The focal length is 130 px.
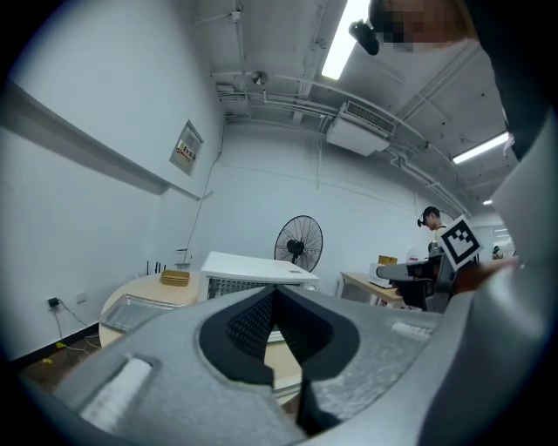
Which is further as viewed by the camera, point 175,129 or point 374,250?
point 374,250

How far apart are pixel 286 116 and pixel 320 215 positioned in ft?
6.576

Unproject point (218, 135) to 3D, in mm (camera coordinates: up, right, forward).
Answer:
(1495, -990, 1931)

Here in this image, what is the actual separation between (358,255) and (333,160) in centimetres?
178.6

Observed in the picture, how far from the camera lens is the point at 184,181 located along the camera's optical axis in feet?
4.661

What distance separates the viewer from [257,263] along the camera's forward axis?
0.550 m

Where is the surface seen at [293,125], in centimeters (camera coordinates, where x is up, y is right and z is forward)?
(182.8, 33.2, 214.3)

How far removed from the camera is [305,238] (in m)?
1.600

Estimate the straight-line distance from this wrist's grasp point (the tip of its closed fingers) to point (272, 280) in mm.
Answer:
333

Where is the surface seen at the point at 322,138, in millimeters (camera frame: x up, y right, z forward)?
(1626, 899, 2223)

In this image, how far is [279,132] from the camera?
7.134 feet

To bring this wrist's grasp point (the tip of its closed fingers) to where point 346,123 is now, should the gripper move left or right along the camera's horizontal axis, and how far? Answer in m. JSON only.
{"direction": "right", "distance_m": 1.036}

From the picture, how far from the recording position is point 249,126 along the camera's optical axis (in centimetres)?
214.6

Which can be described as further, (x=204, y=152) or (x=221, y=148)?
(x=221, y=148)

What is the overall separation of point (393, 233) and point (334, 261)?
151.3 centimetres

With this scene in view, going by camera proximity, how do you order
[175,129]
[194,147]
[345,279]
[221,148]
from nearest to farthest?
[175,129] < [194,147] < [345,279] < [221,148]

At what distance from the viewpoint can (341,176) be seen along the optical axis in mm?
2185

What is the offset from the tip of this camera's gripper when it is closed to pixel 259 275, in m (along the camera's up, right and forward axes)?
(-0.120, -0.060, 0.292)

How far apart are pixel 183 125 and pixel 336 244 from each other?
2699mm

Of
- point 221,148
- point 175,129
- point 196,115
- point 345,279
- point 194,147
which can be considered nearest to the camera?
point 175,129

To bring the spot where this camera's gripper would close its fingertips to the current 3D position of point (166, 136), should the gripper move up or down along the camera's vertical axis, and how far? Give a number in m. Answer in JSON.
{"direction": "up", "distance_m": 0.900}

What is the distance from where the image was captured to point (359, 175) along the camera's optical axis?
2214 mm

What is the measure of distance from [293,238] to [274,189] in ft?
2.961

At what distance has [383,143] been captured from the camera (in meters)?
1.637

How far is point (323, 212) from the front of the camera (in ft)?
6.872

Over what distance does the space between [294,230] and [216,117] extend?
85.21 inches

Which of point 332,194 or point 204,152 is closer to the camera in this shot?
point 204,152
